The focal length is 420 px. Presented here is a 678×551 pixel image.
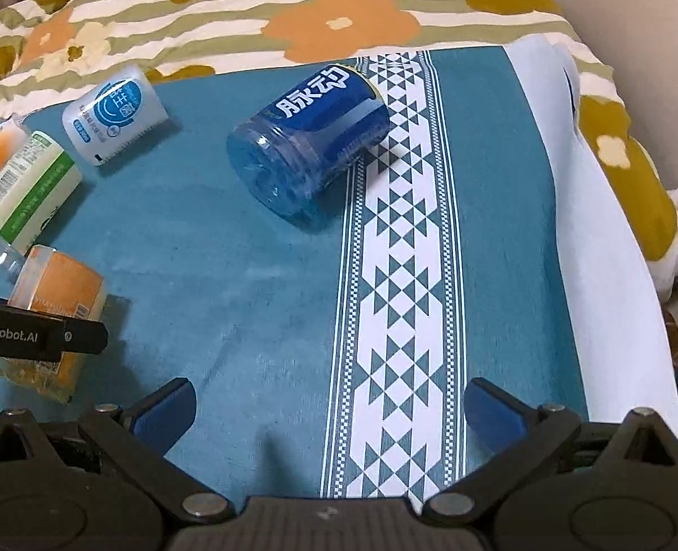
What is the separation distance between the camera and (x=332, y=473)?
190mm

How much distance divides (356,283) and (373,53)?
0.547 meters

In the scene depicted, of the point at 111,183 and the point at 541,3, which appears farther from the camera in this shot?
the point at 541,3

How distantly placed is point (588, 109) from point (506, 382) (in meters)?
0.411

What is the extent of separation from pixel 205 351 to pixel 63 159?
190 millimetres

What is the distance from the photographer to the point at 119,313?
24.1cm

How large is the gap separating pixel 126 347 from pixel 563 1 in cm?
121.2

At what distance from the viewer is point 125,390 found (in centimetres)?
21.7

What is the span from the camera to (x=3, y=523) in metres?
0.038

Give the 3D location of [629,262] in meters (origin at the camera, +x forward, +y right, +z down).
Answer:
(0.164, 0.137, -0.007)

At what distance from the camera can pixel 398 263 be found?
0.241 meters

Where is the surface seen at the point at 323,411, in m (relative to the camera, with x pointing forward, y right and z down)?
(0.206, -0.008, 0.069)

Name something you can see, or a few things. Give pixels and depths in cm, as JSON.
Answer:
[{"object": "cloth", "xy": [236, 286], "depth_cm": 24.3}, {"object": "blue cup", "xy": [312, 141], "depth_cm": 22.1}]

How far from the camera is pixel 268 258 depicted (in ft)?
0.820

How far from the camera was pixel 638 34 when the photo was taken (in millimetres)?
572

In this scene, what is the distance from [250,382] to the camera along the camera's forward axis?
21.5cm

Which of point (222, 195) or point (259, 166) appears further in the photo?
point (222, 195)
